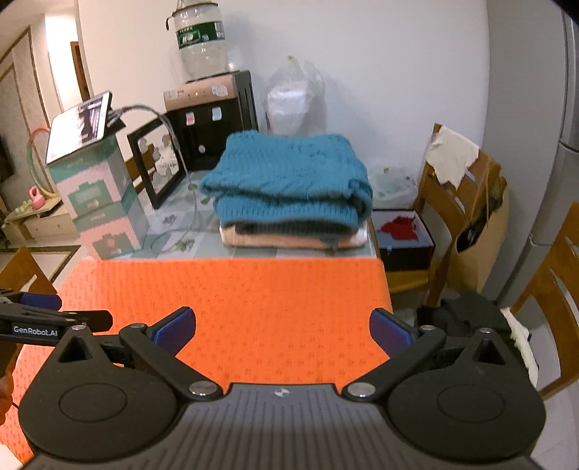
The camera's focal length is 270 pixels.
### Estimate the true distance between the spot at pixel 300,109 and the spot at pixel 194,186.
46.4 cm.

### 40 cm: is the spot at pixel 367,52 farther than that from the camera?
Yes.

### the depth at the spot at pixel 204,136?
93.3 cm.

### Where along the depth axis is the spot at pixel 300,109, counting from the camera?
66.1 cm.

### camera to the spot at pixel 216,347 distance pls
41.4 cm.

